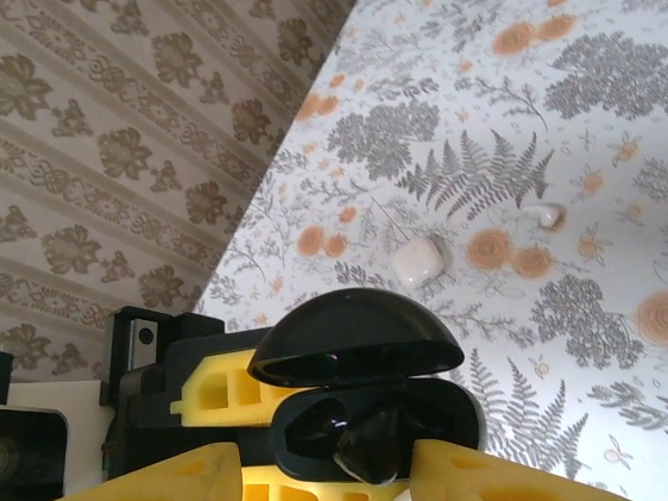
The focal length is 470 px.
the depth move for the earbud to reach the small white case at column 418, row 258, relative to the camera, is farther
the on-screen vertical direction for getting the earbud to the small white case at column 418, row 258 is up
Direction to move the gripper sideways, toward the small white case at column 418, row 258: right.
